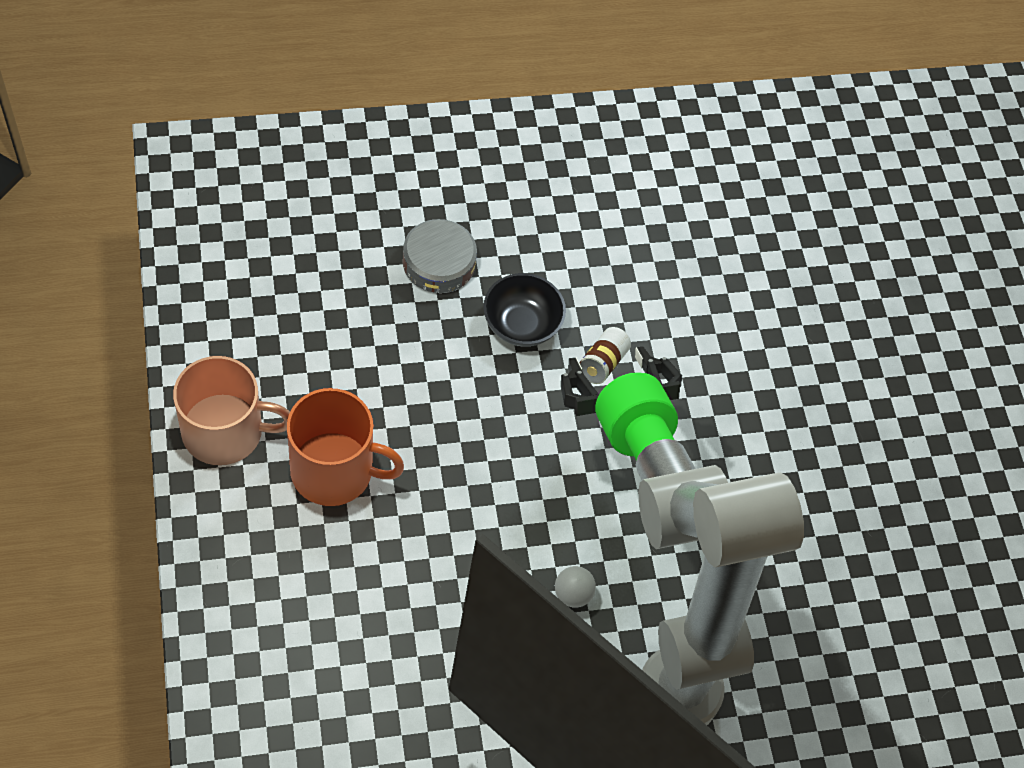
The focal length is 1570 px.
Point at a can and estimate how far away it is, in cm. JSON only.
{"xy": [439, 256], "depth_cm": 179.8}
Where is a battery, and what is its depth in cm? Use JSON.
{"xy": [605, 355], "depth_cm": 161.9}
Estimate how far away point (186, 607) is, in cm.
160.7
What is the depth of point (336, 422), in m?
1.689
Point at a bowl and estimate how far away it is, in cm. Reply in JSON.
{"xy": [524, 309], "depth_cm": 181.0}
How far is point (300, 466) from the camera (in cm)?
161.4
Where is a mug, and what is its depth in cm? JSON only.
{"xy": [334, 439], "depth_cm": 170.9}
